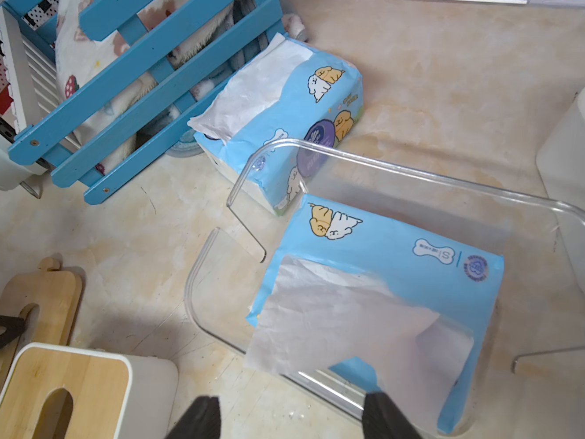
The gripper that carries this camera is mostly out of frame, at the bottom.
Depth reading at the boxed light-blue tissue pack at [441, 274]?
(a) 4.1 inches (b) 11.8 inches (c) 20.1 inches (d) 6.9 inches
d
How far forward, along the gripper's axis, is the blue crib from the tips of the jaws?
(a) 2.0 inches (b) 4.3 inches (c) 9.4 inches
c
Looking through the gripper camera, what's the vertical distance between the gripper's aim line and the blue crib?
(a) up by 5.6 inches (b) down by 5.6 inches
a
What's the spacing between the jaw tips and the tissue box at [318, 109]?
(a) 2.4 inches (b) 1.2 inches (c) 4.6 inches (d) 9.1 inches
d
Tell me the sideways distance I'd have to cover to line up with the blue crib.
(a) left by 5.9 inches (b) right by 5.9 inches
a
